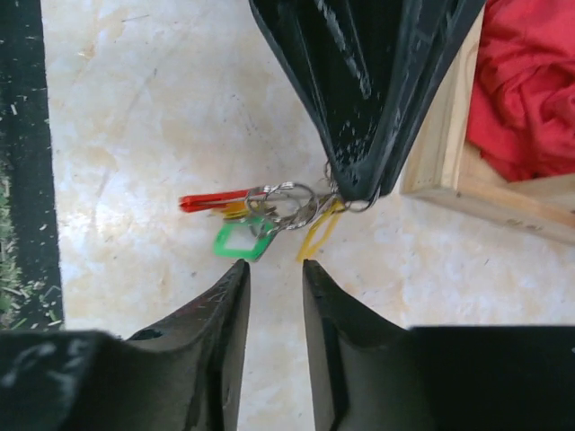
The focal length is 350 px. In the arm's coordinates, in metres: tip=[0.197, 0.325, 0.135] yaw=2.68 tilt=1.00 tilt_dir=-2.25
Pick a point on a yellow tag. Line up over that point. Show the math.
Yellow tag: at (308, 249)
Going straight down, the gripper lands at: (227, 258)
Error right in the image ≈ 0.063 m
Error up in the image ≈ 0.008 m
Image right, in the arm's axes = (cos(yaw), sin(yaw)) = (cos(2.68), sin(2.68)) = (-0.895, 0.445)
Image up, in the arm's axes = (-sin(yaw), cos(yaw)) = (-0.445, -0.895)
Move = error right × image right + error up × image up = 0.063 × (-0.895, 0.445) + 0.008 × (-0.445, -0.895) = (-0.060, 0.021) m
Goal = tip + move = (0.197, 0.325) + (-0.060, 0.021) = (0.137, 0.346) m
Distance to move = √((-0.060)² + 0.021²) = 0.064 m
Lined up already (within 0.02 m)? 0.064 ≥ 0.02, so no
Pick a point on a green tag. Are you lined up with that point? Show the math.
Green tag: at (236, 241)
Going straight down, the gripper lands at: (227, 258)
Error right in the image ≈ 0.005 m
Error up in the image ≈ 0.013 m
Image right, in the arm's axes = (cos(yaw), sin(yaw)) = (cos(2.68), sin(2.68)) = (-0.895, 0.445)
Image up, in the arm's axes = (-sin(yaw), cos(yaw)) = (-0.445, -0.895)
Move = error right × image right + error up × image up = 0.005 × (-0.895, 0.445) + 0.013 × (-0.445, -0.895) = (-0.010, -0.009) m
Goal = tip + move = (0.197, 0.325) + (-0.010, -0.009) = (0.187, 0.316) m
Distance to move = √((-0.010)² + (-0.009)²) = 0.013 m
Lined up (within 0.02 m)? 0.013 < 0.02, so yes
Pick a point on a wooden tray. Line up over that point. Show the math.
Wooden tray: at (446, 174)
Going straight down, the gripper lands at: (227, 258)
Error right in the image ≈ 0.153 m
Error up in the image ≈ 0.065 m
Image right, in the arm's axes = (cos(yaw), sin(yaw)) = (cos(2.68), sin(2.68)) = (-0.895, 0.445)
Image up, in the arm's axes = (-sin(yaw), cos(yaw)) = (-0.445, -0.895)
Move = error right × image right + error up × image up = 0.153 × (-0.895, 0.445) + 0.065 × (-0.445, -0.895) = (-0.166, 0.010) m
Goal = tip + move = (0.197, 0.325) + (-0.166, 0.010) = (0.031, 0.335) m
Distance to move = √((-0.166)² + 0.010²) = 0.166 m
Lined up already (within 0.02 m)? 0.166 ≥ 0.02, so no
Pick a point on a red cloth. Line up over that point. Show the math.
Red cloth: at (522, 112)
Going straight down, the gripper lands at: (227, 258)
Error right in the image ≈ 0.234 m
Error up in the image ≈ 0.124 m
Image right, in the arm's axes = (cos(yaw), sin(yaw)) = (cos(2.68), sin(2.68)) = (-0.895, 0.445)
Image up, in the arm's axes = (-sin(yaw), cos(yaw)) = (-0.445, -0.895)
Move = error right × image right + error up × image up = 0.234 × (-0.895, 0.445) + 0.124 × (-0.445, -0.895) = (-0.265, -0.007) m
Goal = tip + move = (0.197, 0.325) + (-0.265, -0.007) = (-0.068, 0.318) m
Distance to move = √((-0.265)² + (-0.007)²) = 0.265 m
Lined up already (within 0.02 m)? 0.265 ≥ 0.02, so no
